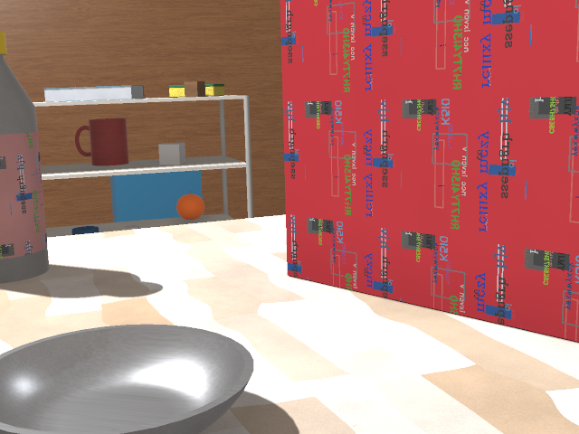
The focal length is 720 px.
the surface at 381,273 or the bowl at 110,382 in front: The bowl at 110,382
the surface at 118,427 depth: 9 inches
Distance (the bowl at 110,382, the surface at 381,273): 6 inches
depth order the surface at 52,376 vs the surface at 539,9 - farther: The surface at 539,9
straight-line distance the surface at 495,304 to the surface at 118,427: 7 inches
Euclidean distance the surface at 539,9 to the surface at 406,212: 4 inches
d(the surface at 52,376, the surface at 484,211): 8 inches
